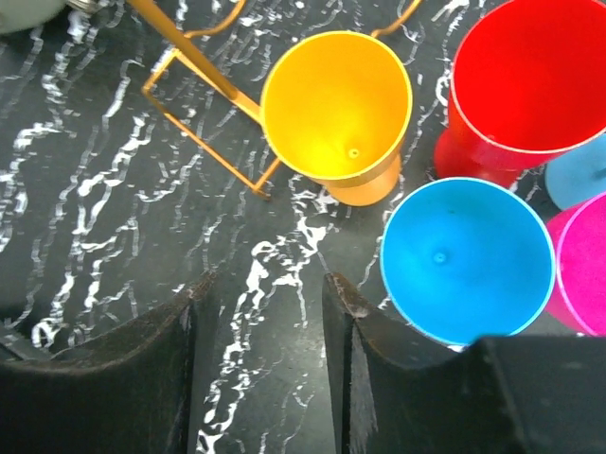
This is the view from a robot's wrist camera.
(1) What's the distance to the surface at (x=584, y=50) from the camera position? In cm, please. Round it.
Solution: About 22 centimeters from the camera.
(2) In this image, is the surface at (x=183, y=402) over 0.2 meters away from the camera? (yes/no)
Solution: No.
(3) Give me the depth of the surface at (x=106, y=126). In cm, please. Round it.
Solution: Roughly 45 centimeters.
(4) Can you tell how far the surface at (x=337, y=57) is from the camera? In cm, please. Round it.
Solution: Around 25 centimeters.
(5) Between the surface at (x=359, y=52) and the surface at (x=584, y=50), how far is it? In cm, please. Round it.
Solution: ~12 centimeters
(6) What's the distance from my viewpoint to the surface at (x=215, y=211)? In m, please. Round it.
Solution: Estimated at 0.41 meters.
